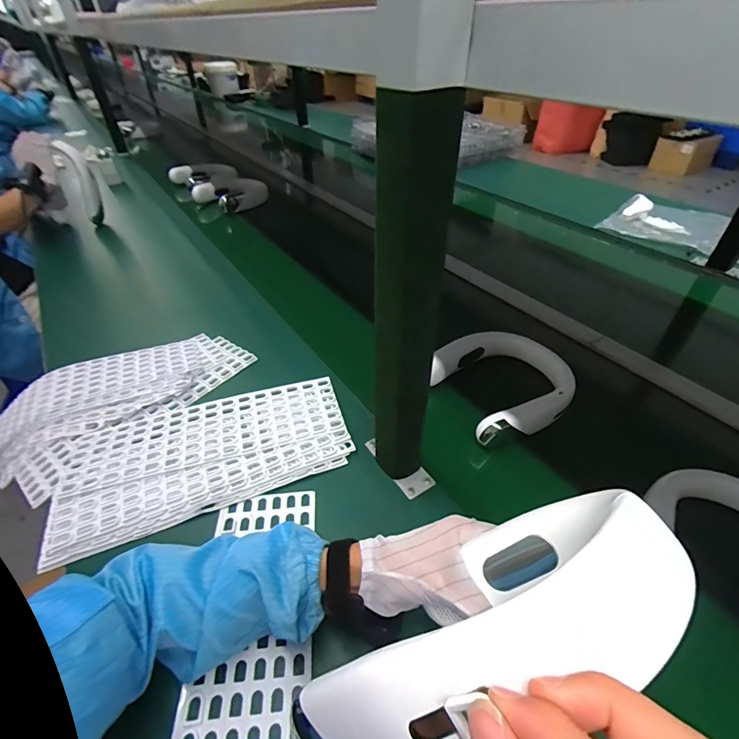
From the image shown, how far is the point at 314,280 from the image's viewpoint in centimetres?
151.4

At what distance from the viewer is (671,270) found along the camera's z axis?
926 mm

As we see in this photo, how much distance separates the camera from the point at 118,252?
1.194 meters

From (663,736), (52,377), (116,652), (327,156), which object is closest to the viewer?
(663,736)

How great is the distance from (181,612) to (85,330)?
4.523ft

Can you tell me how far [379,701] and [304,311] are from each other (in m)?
1.516

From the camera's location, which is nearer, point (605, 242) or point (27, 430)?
point (27, 430)

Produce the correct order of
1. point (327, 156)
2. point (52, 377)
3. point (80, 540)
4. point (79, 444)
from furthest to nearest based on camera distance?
point (327, 156) > point (52, 377) > point (79, 444) > point (80, 540)

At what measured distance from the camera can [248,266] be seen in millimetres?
1383

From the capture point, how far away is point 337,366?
63.87 inches

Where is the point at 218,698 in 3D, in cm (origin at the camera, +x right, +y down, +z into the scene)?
(-12.7, 27.8, 33.6)

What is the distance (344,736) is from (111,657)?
0.610 feet

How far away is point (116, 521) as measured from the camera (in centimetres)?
44.5

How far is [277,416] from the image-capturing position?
54.9cm

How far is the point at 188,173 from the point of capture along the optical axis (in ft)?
4.739

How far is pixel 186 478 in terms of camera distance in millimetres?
480

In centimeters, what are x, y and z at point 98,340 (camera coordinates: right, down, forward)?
(-94.3, -10.1, 138.5)

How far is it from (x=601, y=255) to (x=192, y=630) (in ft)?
3.760

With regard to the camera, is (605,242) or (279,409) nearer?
(279,409)

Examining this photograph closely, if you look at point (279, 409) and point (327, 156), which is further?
point (327, 156)

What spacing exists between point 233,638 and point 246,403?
0.974 ft

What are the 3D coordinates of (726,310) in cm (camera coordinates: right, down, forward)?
(80.9, -13.3, 90.5)

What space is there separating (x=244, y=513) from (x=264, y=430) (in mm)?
110
